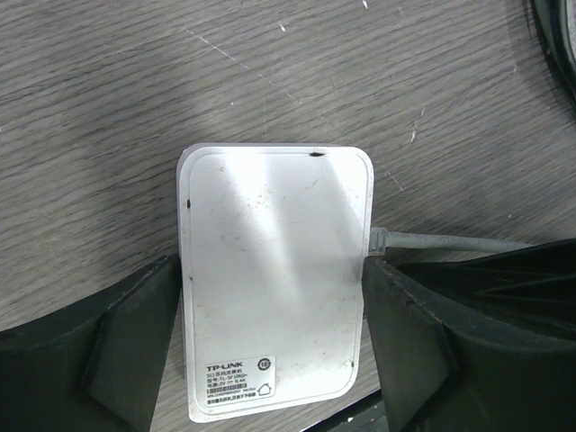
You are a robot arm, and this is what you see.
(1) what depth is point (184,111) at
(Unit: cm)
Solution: 13.8 centimeters.
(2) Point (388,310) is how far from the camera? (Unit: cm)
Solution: 11.7 centimeters.
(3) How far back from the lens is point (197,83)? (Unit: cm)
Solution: 13.7 centimeters.
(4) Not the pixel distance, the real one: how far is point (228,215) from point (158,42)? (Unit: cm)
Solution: 6.3 centimeters.
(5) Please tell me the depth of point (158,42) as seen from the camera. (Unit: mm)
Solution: 130 millimeters.
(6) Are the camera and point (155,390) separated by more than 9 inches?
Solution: No.
